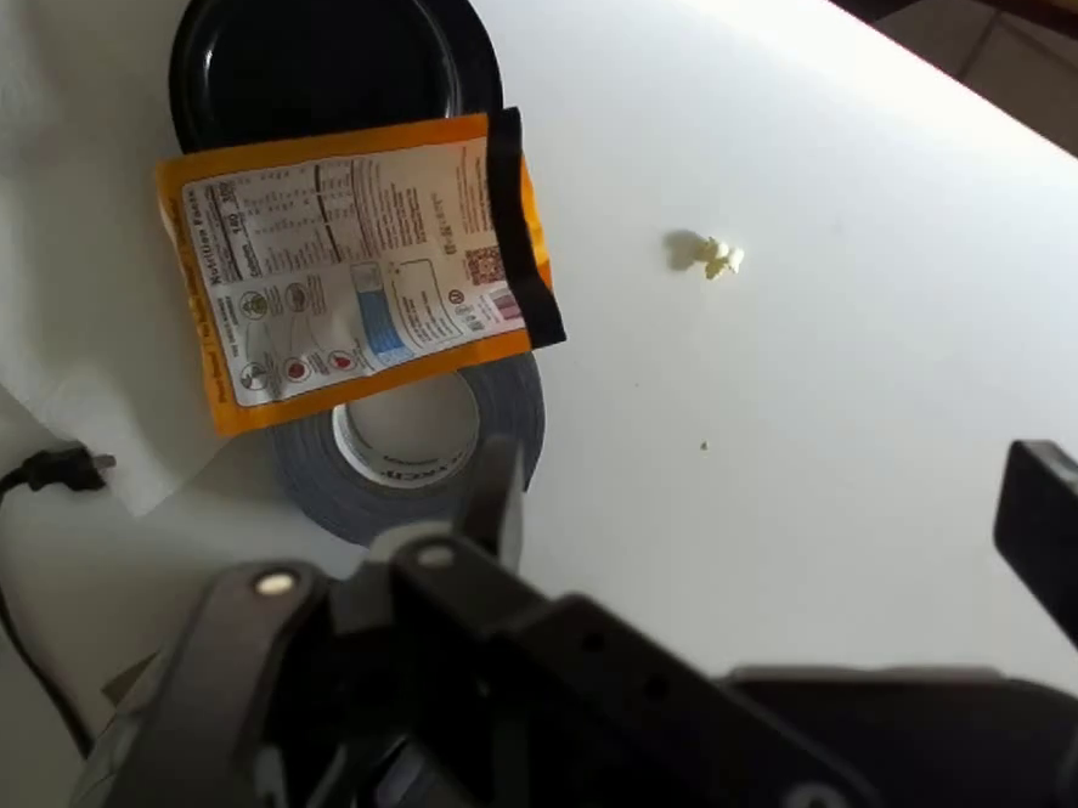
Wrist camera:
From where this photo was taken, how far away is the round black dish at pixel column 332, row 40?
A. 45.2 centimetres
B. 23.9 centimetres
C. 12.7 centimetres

A. 45.2 centimetres

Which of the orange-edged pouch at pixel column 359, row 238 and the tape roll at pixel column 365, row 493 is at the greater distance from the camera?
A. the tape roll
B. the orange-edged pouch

A. the tape roll

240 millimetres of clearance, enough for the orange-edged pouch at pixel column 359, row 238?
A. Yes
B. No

A. Yes

